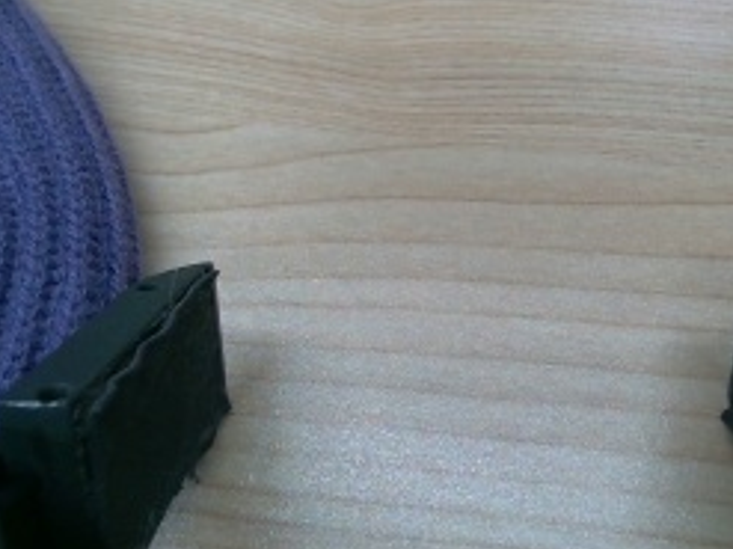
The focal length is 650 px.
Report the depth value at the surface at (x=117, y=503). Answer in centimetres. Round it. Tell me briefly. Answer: Seen from the camera, the surface at (x=117, y=503) lies at a depth of 7 cm.
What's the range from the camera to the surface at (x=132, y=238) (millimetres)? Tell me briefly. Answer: The z-distance from the camera to the surface at (x=132, y=238) is 111 mm.
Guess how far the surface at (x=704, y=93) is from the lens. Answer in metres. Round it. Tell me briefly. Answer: From the lens, the surface at (x=704, y=93) is about 0.12 m away.
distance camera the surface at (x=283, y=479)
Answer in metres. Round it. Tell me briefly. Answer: Seen from the camera, the surface at (x=283, y=479) lies at a depth of 0.10 m.
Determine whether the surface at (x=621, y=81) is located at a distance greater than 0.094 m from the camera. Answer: Yes.
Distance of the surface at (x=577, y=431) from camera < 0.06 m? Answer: No.
